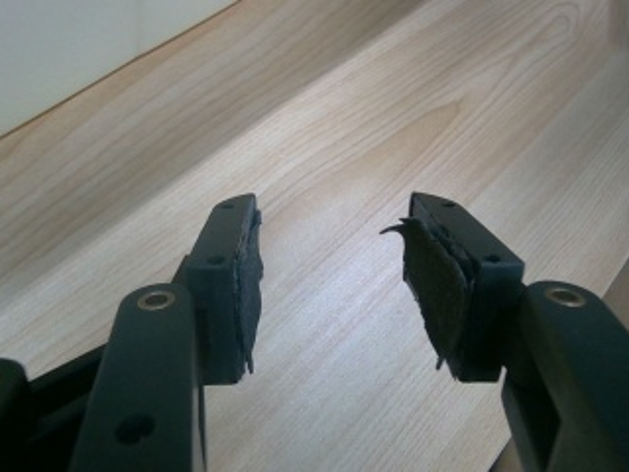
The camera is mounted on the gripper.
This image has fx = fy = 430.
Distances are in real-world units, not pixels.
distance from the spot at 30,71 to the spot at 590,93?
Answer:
26.7 cm
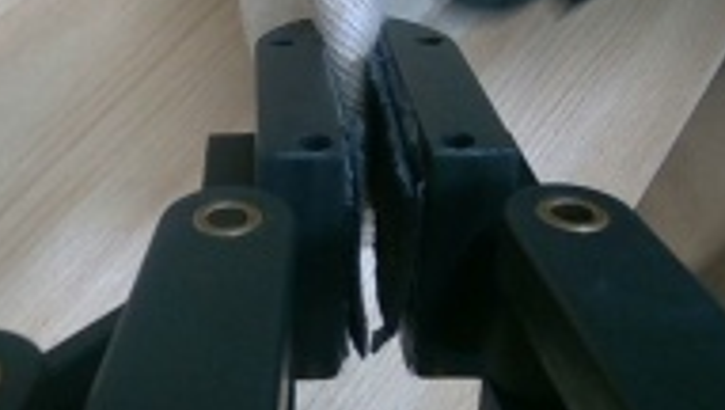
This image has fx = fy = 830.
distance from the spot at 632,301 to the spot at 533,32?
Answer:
14.9 cm
